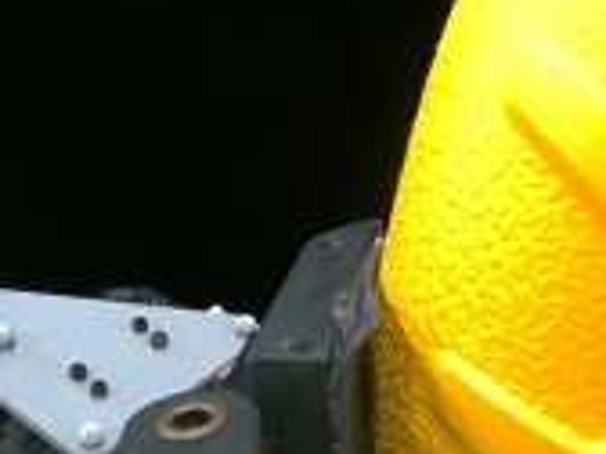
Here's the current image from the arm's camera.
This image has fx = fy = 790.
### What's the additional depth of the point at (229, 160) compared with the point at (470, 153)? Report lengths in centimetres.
Around 102.5 cm, I think.

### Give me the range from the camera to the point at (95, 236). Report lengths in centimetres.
Roughly 113.6 cm from the viewpoint.

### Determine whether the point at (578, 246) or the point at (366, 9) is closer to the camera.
Closer: the point at (578, 246)

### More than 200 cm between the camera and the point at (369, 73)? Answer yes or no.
No

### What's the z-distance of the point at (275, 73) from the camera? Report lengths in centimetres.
Roughly 104.5 cm.

